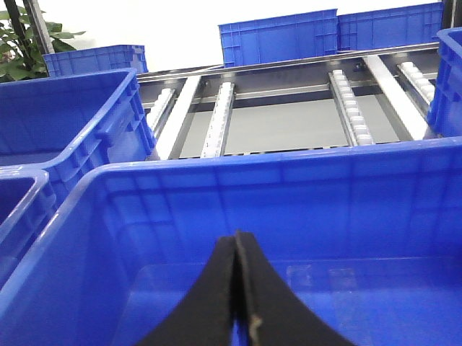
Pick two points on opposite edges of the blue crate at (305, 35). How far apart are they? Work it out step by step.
Actual size ≈ 42.6 cm
Opposite edges: (222, 47), (336, 31)
Size in pixels = sqrt((336 - 222)^2 + (47 - 31)^2) = 115 px
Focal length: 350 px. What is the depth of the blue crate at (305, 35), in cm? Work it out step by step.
Depth = focal length * actual size / size in pixels = 350 * 42.6 / 115 = 129.7 cm
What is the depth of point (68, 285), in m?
0.332
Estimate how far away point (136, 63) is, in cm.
186.8
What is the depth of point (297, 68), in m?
1.002
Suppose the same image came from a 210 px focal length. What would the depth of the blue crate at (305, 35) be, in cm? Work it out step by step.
Depth = focal length * actual size / size in pixels = 210 * 42.6 / 115 = 77.8 cm
